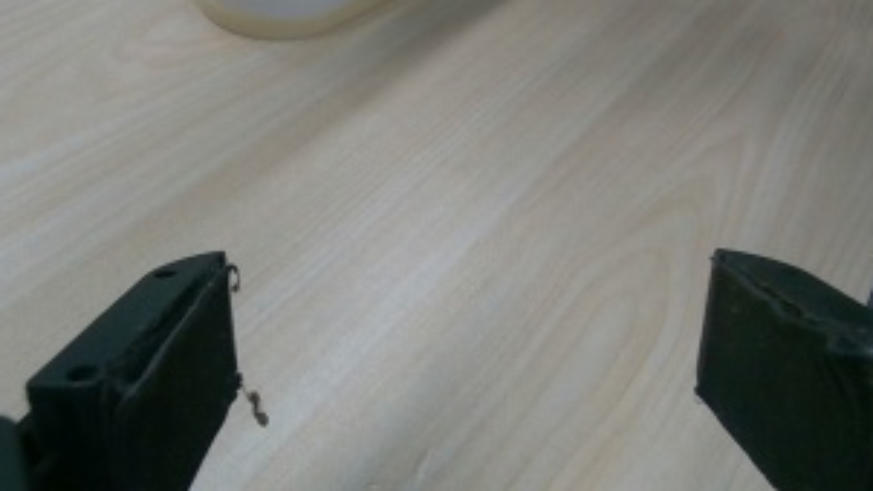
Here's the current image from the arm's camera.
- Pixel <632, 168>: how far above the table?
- Its height is 0.0 inches.
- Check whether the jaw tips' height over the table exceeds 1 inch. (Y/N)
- Y
